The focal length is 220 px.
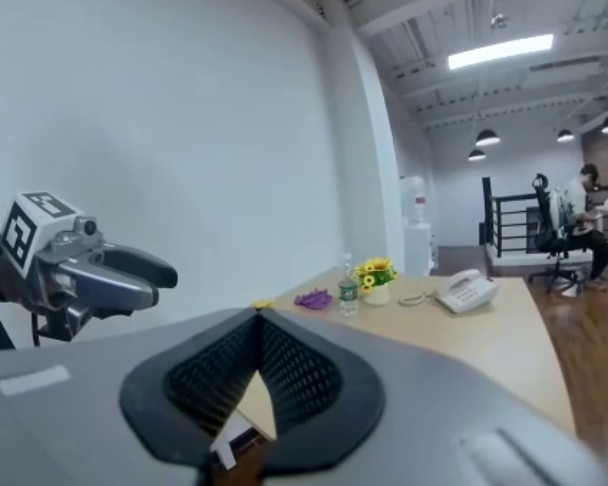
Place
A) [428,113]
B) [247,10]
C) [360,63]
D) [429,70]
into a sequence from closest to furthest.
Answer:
[247,10]
[360,63]
[429,70]
[428,113]

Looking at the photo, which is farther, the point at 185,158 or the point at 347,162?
the point at 347,162

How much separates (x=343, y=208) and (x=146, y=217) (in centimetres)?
124.6

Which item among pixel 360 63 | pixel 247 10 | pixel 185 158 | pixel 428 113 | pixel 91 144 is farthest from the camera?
pixel 428 113

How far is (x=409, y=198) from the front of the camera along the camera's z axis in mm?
2032

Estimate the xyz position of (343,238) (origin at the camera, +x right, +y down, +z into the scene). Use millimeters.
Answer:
(276, -27, 1537)

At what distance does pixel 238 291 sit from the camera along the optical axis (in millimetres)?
853

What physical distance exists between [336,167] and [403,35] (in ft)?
6.931

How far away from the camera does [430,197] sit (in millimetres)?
5058

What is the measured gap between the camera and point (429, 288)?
0.924 m

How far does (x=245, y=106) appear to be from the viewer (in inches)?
32.05

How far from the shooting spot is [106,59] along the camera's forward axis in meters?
0.348

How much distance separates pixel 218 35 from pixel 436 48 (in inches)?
117.17

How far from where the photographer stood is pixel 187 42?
549mm

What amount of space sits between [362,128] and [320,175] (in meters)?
0.518

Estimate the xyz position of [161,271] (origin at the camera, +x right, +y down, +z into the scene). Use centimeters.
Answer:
(-15.8, 3.8, 21.3)

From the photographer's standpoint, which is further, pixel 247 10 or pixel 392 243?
pixel 392 243

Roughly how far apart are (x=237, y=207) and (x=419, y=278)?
92.6 centimetres

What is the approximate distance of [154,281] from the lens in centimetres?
21.7

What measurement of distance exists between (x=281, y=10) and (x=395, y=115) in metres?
3.024

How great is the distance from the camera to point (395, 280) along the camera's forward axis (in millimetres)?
1088

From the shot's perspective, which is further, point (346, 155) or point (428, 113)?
point (428, 113)

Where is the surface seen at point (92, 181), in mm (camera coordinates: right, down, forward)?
(-578, -152, 406)
